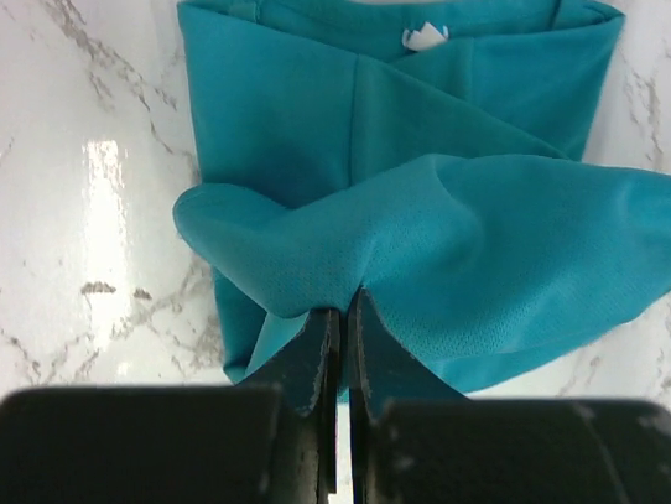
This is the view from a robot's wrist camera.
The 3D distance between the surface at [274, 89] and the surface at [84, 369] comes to 17 cm.
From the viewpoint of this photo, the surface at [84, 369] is 26 cm away.
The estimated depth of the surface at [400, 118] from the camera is 25 cm.
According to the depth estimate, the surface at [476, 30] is 25 cm from the camera.
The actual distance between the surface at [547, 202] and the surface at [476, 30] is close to 13 cm.
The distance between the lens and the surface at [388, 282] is 15 cm.
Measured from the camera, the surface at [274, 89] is 23 cm away.
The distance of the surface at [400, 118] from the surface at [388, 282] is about 13 cm.
